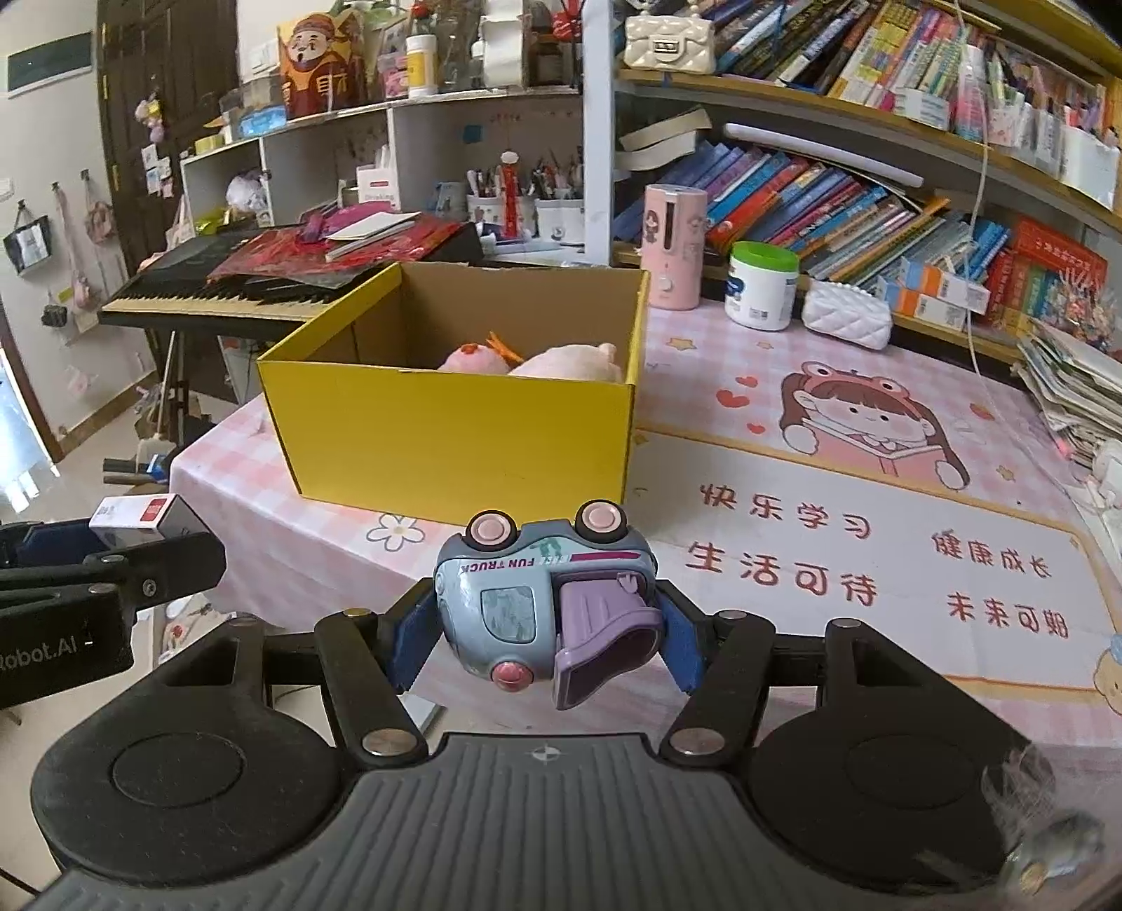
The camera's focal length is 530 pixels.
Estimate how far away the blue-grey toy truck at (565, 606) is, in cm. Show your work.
True size: about 5.1 cm
Edge pixels: (440, 619), (657, 597)
Size in the image = sqrt((657 - 440)^2 + (619 - 597)^2) = 218 px
Distance = focal length * true size / size in the image = 530 * 5.1 / 218 = 12.4 cm
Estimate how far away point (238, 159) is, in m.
1.111
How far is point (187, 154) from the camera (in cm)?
116.0
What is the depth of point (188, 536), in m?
0.137
